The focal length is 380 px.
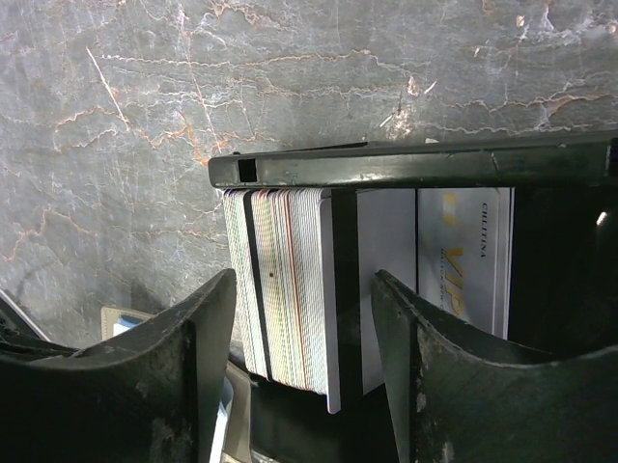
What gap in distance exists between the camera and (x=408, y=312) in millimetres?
99

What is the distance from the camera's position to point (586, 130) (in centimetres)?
13.0

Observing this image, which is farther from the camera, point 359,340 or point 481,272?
point 359,340

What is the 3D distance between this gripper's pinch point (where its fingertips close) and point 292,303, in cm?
1.1

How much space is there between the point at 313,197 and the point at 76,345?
0.39 metres

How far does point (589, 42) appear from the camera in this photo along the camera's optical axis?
12.4 cm

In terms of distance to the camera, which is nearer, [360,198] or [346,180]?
[346,180]

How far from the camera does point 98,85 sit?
272 millimetres

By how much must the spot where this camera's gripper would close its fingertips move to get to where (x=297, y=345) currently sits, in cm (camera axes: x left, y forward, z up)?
(0.2, 0.5, -2.9)

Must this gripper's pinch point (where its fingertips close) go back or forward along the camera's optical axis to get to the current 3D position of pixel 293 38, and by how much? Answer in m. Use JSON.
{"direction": "forward", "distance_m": 0.032}

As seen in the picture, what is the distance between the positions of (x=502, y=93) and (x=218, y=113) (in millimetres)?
147

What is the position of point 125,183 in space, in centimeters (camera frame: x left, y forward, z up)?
(13.7, 28.3, 3.7)

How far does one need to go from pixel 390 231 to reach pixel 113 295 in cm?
28.0

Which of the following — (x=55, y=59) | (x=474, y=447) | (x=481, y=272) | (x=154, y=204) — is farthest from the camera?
(x=55, y=59)

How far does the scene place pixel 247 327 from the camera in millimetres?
169

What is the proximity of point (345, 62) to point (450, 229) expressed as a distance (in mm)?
89

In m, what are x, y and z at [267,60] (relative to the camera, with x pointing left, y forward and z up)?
(0.020, 0.191, 0.088)

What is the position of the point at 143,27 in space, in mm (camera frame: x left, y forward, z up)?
(102, 233, 128)

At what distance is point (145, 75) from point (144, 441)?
236 mm

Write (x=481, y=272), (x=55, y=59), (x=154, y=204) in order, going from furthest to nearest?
(x=55, y=59), (x=154, y=204), (x=481, y=272)

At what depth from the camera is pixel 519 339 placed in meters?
0.12

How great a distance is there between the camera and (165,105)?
23.9cm

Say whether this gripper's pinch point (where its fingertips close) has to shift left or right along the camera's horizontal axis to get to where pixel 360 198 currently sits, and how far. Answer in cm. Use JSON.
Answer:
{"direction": "right", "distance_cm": 2.2}

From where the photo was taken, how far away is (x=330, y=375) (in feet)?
0.48

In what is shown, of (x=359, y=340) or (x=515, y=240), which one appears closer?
(x=515, y=240)

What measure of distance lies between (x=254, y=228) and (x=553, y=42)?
0.412 ft

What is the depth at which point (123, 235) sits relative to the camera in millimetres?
302
